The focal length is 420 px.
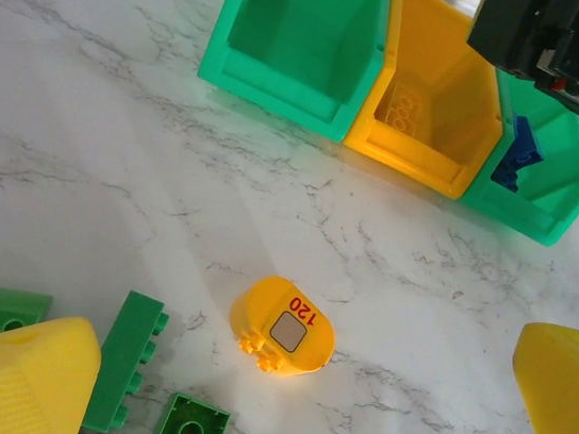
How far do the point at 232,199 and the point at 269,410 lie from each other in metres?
0.14

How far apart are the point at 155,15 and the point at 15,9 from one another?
3.79 inches

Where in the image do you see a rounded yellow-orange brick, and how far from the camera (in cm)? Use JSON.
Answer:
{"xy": [283, 327], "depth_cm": 24.4}

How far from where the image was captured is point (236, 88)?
0.31 m

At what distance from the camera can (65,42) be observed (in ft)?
0.96

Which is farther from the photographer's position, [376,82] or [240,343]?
[376,82]

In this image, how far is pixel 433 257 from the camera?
1.184 feet

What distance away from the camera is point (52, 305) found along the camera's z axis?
22.7cm

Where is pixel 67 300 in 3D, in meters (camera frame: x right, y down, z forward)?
(-0.122, 0.046, 0.231)

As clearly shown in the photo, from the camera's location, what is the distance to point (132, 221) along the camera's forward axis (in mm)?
263

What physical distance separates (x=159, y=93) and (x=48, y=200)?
0.368 ft

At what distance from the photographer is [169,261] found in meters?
0.26

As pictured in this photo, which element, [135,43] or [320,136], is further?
[320,136]

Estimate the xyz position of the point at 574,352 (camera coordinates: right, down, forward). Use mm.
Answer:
(52, 25, 74)

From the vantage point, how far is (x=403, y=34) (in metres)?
0.41

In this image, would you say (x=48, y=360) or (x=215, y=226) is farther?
(x=215, y=226)

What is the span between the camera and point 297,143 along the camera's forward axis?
0.35 meters

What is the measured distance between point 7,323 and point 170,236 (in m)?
0.10
